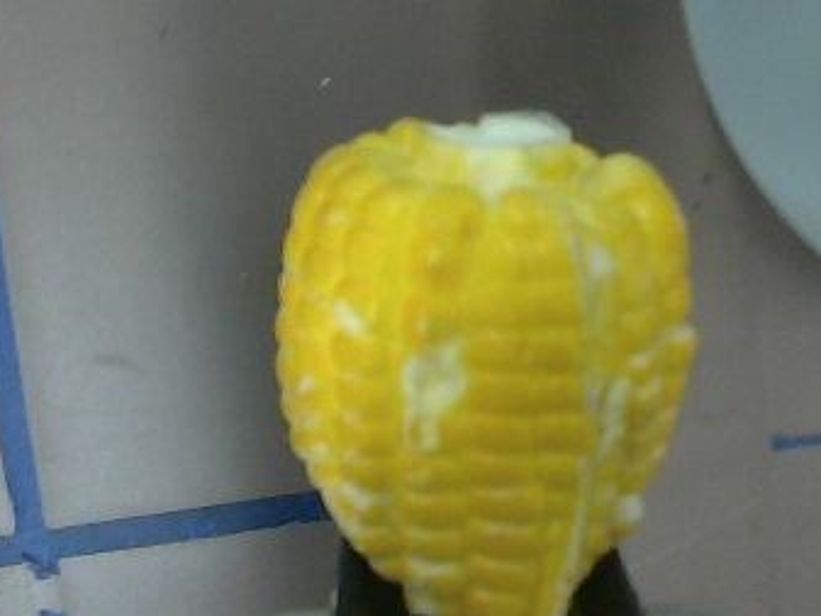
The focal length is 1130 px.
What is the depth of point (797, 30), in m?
0.241
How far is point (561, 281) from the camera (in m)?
0.124
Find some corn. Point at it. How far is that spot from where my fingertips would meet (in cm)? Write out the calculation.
Where the fingertips would meet: at (466, 564), depth ≈ 16.0 cm
Corn: at (483, 332), depth ≈ 12.3 cm
Ahead = object depth - fingertip depth = 12.3 - 16.0 = -3.7 cm
Right of the fingertips ≈ -0.1 cm
Down from the fingertips ≈ -3.9 cm
Straight-line distance = √(ahead² + right² + down²) = √((-3.7)² + (-0.1)² + (-3.9)²) = 5.4 cm
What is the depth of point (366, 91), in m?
0.353
